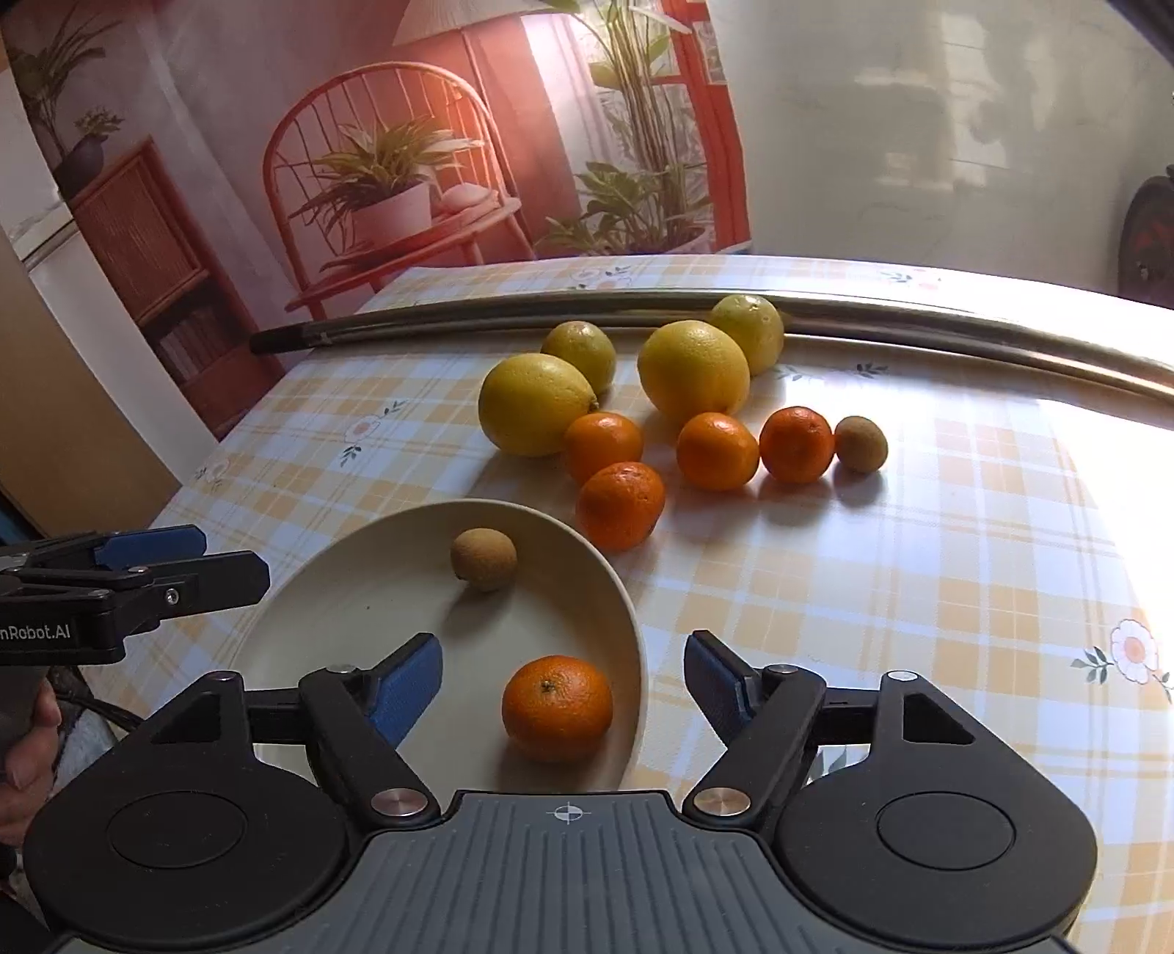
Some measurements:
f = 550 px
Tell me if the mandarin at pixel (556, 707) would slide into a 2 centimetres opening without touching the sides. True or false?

False

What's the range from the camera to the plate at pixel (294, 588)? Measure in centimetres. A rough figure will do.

26 centimetres or so.

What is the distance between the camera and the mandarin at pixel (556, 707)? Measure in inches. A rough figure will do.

It's 7 inches away.

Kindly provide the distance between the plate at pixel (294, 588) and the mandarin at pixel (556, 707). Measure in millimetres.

Best guess: 169 millimetres.

